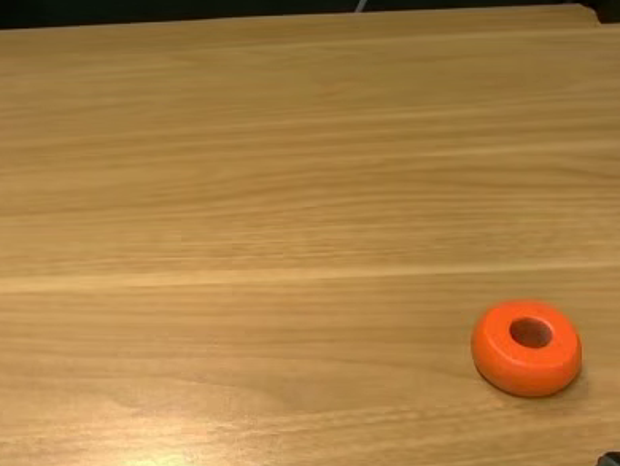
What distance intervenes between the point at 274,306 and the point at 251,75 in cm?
25.3

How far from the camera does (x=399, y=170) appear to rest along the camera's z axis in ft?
1.255

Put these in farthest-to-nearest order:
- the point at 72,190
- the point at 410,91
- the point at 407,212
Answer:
the point at 410,91 > the point at 72,190 > the point at 407,212

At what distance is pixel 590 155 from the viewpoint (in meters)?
0.393

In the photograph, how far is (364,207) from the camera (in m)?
0.355

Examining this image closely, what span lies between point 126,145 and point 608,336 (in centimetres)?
30.7

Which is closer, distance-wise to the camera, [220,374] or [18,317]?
[220,374]

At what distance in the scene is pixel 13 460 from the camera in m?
0.231

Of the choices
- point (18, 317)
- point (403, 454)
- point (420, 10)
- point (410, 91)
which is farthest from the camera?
point (420, 10)

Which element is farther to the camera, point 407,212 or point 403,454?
point 407,212

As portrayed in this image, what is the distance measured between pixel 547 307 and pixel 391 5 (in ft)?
1.524

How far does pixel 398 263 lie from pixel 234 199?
0.347 feet

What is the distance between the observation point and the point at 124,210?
1.174ft

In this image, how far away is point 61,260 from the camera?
1.064 ft

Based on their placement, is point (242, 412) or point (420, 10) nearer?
point (242, 412)

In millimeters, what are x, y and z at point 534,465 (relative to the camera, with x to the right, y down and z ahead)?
(83, 86, 227)

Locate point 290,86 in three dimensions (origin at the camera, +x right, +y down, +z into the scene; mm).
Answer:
(-15, -109, 476)

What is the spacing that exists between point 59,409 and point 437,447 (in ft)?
0.506

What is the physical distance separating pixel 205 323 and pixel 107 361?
47 millimetres

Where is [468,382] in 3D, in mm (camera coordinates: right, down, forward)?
(66, 62, 257)

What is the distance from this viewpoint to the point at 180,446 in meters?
0.236

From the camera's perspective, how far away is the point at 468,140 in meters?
0.409

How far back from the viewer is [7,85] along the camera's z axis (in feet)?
1.622
